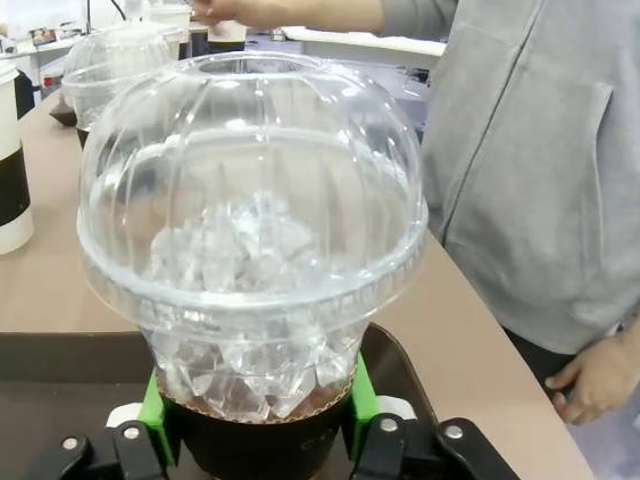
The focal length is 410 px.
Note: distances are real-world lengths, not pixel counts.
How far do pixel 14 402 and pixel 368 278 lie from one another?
0.234m

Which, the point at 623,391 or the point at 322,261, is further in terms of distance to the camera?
the point at 623,391

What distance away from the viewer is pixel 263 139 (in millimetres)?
79

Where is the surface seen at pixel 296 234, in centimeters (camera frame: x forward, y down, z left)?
(7.9, -0.1, 0.5)

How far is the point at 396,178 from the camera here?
0.089 meters

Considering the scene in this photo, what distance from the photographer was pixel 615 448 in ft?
3.405

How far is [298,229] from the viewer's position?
0.079 metres

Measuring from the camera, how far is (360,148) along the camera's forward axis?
3.34 inches

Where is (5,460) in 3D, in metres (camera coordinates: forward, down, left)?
(0.152, 0.120, 0.170)

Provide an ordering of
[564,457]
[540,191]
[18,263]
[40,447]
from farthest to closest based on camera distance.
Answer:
[540,191], [18,263], [564,457], [40,447]

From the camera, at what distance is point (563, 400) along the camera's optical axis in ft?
1.324

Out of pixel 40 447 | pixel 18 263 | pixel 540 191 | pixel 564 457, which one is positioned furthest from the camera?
pixel 540 191

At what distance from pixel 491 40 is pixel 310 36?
5.386ft

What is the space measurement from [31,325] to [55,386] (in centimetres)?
6.8

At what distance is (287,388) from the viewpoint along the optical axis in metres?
0.091

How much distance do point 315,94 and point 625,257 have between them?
362mm

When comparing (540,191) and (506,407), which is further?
(540,191)

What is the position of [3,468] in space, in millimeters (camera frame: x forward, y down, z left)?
(148, 123, 168)

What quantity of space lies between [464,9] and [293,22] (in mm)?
216

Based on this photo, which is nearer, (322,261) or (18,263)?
(322,261)

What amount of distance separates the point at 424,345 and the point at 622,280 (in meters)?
0.223

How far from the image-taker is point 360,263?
84mm

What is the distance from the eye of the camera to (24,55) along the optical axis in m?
1.754
